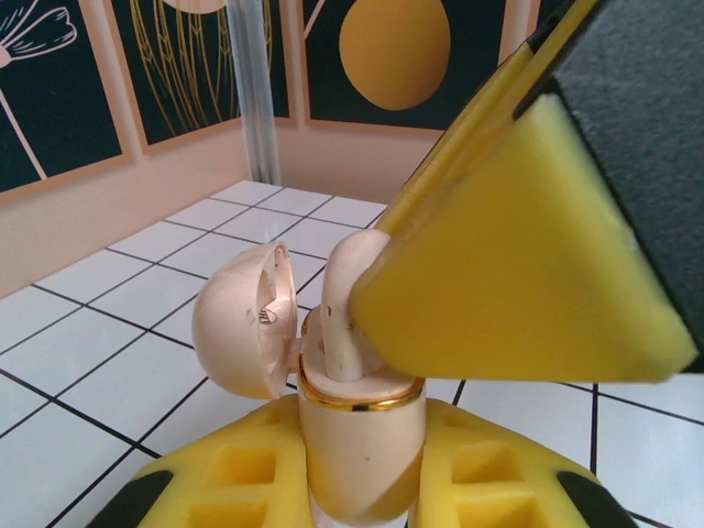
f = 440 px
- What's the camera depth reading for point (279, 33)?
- It's about 71.7 cm away.
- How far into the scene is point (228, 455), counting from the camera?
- The depth is 6.8 cm.
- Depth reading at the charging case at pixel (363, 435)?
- 6.5 cm.
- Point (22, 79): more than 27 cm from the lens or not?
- Yes.
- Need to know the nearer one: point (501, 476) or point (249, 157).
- The closer one is point (501, 476).
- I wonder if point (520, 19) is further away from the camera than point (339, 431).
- Yes.
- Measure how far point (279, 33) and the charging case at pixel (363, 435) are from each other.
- Approximately 78.1 cm.
